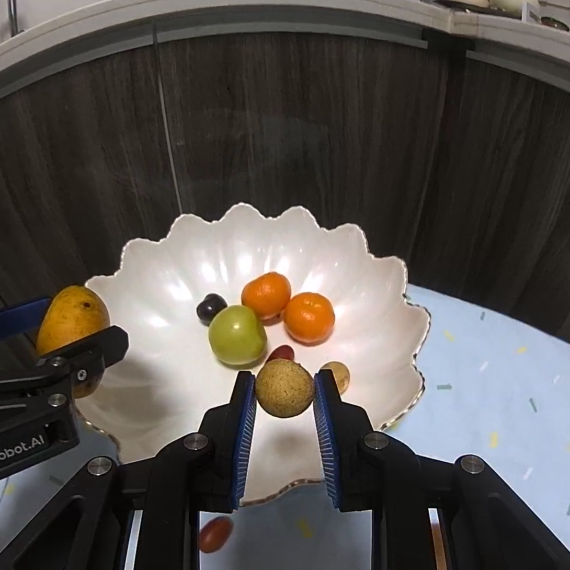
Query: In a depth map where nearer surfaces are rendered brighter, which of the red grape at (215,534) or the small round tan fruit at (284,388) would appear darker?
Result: The red grape
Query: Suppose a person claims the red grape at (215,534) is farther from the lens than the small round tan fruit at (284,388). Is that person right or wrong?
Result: Right
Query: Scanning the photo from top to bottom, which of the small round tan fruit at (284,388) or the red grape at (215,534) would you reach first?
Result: The small round tan fruit
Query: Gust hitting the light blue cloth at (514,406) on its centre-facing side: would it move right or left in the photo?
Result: Right
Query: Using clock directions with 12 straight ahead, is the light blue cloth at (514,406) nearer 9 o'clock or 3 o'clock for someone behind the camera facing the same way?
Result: 3 o'clock
